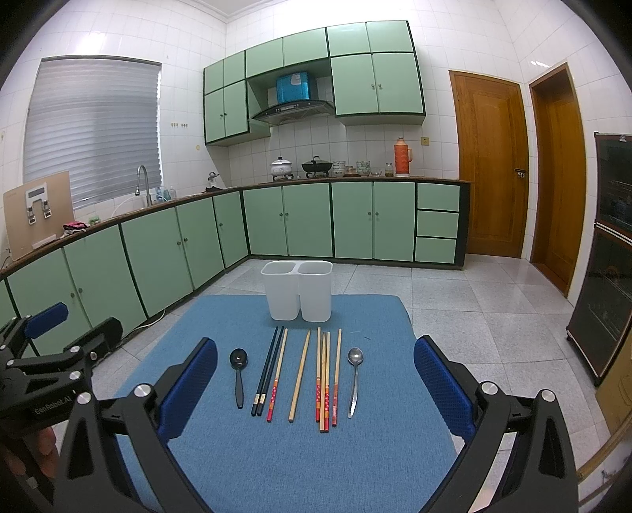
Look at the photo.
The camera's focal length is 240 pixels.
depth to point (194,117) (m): 2.0
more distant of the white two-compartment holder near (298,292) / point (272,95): point (272,95)
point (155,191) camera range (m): 1.8
